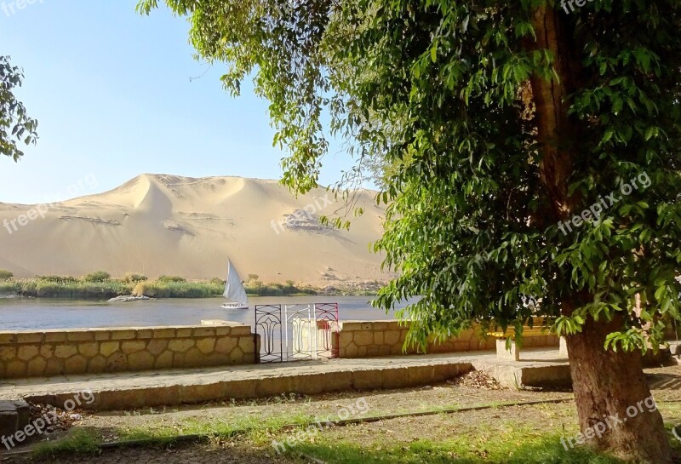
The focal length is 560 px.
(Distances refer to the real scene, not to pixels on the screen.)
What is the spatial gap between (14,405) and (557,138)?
5049 mm

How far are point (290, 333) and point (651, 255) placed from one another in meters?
10.7

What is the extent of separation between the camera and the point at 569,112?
3.50 m

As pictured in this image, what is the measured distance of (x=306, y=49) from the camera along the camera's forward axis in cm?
678

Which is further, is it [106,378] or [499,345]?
[499,345]

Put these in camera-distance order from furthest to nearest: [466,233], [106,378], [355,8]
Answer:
[106,378]
[355,8]
[466,233]

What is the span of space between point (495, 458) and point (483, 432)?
87 cm

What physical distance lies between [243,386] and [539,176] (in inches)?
176

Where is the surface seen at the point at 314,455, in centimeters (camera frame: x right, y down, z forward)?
(-20, 173, 429)

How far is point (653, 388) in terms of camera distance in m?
7.39

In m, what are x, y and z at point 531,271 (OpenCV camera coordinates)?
(1.23, 0.25, 3.57)

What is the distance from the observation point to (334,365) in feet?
27.4

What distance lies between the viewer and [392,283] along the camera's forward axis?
4.30 meters

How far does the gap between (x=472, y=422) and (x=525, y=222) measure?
242 cm

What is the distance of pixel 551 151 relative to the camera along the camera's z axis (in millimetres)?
4020

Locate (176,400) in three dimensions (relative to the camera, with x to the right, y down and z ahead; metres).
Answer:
(-1.92, 1.98, 6.52)

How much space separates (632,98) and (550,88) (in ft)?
2.79

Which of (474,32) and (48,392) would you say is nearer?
(474,32)

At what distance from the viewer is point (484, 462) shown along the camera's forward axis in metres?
4.20

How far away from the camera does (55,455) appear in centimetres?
434

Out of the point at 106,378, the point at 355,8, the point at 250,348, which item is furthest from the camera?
the point at 250,348

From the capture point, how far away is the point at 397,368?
7898 millimetres

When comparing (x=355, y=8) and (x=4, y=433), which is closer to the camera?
(x=4, y=433)
